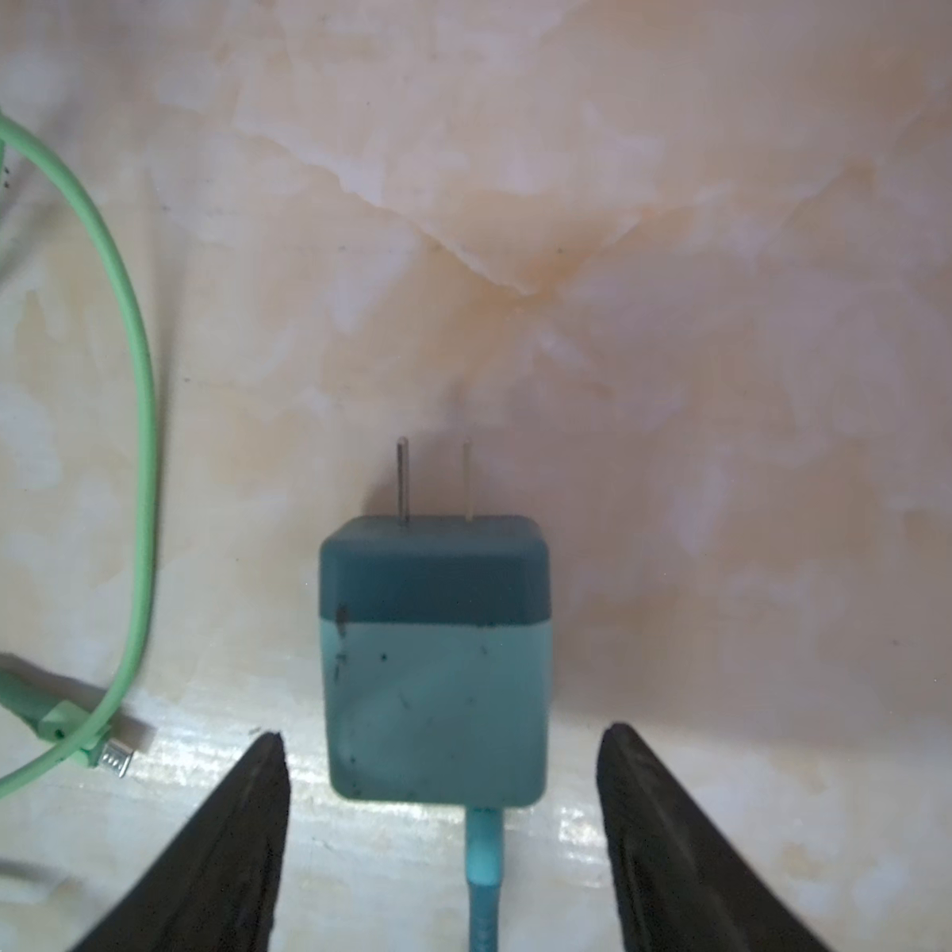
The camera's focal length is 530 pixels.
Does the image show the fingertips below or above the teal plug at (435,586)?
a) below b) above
a)
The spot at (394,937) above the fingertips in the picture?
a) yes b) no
b)
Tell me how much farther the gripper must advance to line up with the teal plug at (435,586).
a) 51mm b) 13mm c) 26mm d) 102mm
b)
